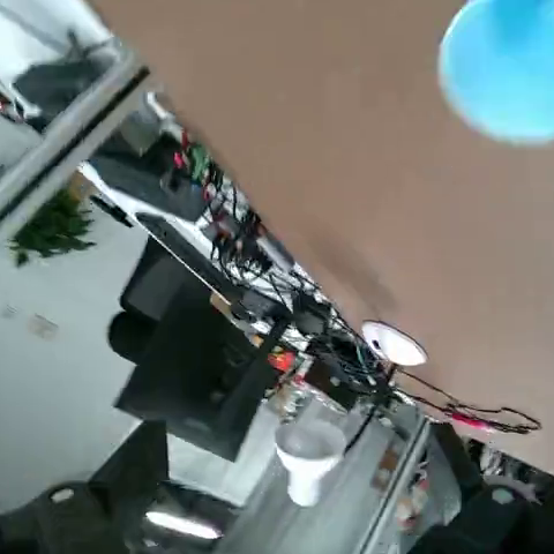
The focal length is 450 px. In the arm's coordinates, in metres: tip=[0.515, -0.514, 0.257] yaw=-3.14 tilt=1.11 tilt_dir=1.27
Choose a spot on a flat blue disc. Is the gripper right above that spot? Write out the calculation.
Flat blue disc: at (531, 64)
Spot straight below the gripper: (520, 64)
Error right in the picture ≈ 0.005 m
Error up in the picture ≈ 0.000 m
Picture right, in the arm's axes = (cos(yaw), sin(yaw)) = (cos(-3.14), sin(-3.14)) = (-1.000, -0.002)
Picture up, in the arm's axes = (-sin(yaw), cos(yaw)) = (0.002, -1.000)
Move = error right × picture right + error up × picture up = 0.005 × (-1.000, -0.002) + 0.000 × (0.002, -1.000) = (-0.005, 0.000) m
New position = tip + move = (0.515, -0.514) + (-0.005, 0.000) = (0.510, -0.514) m
Length of the move = √((-0.005)² + 0.000²) = 0.005 m
Lined up (within 0.02 m)? 0.005 < 0.02, so yes
